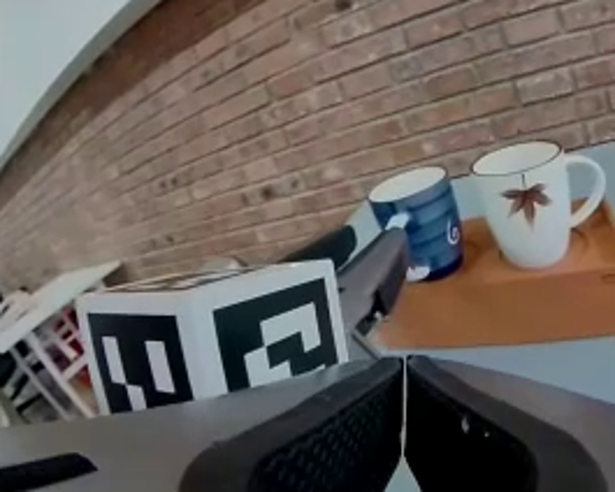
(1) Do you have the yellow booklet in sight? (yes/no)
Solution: no
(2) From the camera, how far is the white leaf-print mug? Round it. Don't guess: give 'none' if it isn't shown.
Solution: 9in
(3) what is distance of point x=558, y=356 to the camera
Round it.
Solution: 10in
